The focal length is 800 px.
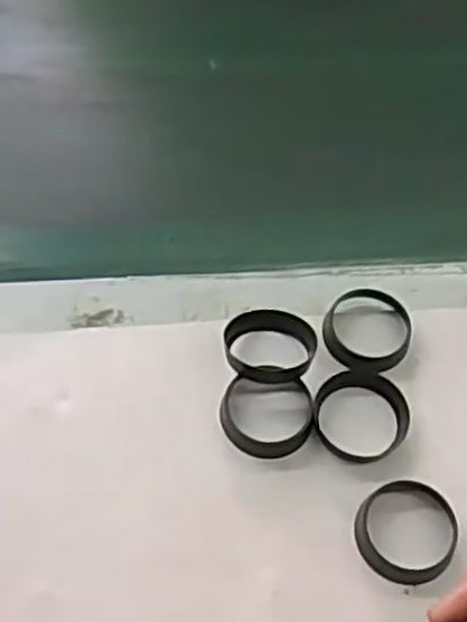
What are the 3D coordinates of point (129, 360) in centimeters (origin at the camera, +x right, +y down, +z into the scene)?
(-5.0, 2.4, 38.6)

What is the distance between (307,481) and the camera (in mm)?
354

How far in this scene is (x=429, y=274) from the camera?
42.3 centimetres

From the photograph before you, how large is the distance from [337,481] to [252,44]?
417mm

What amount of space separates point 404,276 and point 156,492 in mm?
175

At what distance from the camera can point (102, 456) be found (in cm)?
35.3

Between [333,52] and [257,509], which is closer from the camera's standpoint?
[257,509]

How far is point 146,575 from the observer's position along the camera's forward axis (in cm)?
32.1

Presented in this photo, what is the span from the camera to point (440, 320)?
0.403 metres

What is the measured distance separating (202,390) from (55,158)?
30.8cm

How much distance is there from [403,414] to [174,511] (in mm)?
114

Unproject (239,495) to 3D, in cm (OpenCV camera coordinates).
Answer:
(0.3, 8.1, 34.8)

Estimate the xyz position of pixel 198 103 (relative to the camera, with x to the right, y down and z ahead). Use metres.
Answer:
(-0.027, -0.167, 0.654)

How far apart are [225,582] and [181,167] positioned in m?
0.404

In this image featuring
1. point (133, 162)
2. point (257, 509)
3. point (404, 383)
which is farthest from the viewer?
point (133, 162)

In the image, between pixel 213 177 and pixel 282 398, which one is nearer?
pixel 282 398

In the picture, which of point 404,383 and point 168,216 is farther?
point 168,216

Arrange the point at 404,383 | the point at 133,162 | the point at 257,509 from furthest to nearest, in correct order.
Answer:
the point at 133,162 → the point at 404,383 → the point at 257,509

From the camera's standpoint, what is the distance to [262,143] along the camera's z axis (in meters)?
0.665

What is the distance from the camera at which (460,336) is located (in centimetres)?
39.8

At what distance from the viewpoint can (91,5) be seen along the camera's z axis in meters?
0.625

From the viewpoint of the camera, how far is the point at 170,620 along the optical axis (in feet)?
1.023

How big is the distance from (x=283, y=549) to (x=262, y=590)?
20mm
